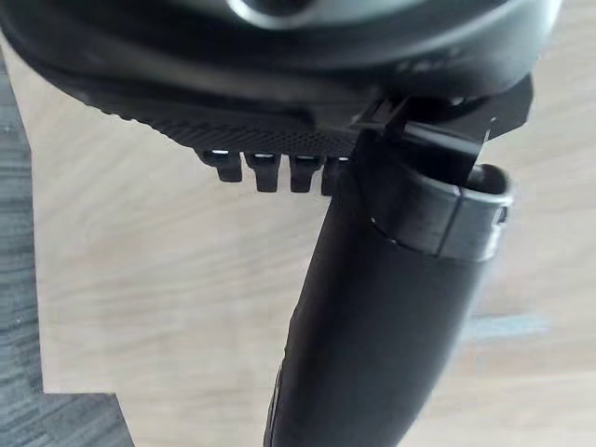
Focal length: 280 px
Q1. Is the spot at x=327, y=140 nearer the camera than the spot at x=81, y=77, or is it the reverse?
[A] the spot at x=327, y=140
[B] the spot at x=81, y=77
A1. [B] the spot at x=81, y=77

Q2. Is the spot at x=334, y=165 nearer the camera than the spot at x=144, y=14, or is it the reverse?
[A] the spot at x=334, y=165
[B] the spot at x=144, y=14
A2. [B] the spot at x=144, y=14

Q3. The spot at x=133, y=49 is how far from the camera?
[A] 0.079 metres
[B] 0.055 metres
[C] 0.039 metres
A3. [C] 0.039 metres

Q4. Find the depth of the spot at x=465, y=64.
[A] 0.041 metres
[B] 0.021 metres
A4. [A] 0.041 metres

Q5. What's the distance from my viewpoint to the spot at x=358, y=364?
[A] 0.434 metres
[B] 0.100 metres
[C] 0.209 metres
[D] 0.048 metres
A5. [D] 0.048 metres

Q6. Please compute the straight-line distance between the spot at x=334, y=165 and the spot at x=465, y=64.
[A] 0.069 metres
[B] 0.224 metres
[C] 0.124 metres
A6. [A] 0.069 metres

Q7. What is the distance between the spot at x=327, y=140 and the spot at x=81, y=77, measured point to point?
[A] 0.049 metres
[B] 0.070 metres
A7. [A] 0.049 metres

